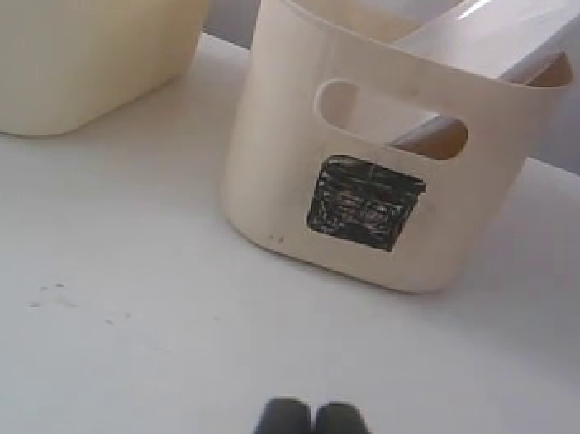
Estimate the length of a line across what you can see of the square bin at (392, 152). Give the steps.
Actual size ≈ 15.3 cm
Opposite edges: (250, 66), (524, 158)
Size in pixels = √((524 - 250)² + (158 - 66)²) = 289 px
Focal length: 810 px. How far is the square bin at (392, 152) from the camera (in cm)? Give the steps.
Distance from the camera = focal length · actual size / size in pixels = 810 · 15.3 / 289 = 42.9 cm
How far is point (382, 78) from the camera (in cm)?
39.8
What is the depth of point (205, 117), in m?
0.612
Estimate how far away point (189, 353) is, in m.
0.393
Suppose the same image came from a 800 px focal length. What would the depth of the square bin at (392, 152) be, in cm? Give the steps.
Distance from the camera = focal length · actual size / size in pixels = 800 · 15.3 / 289 = 42.4 cm
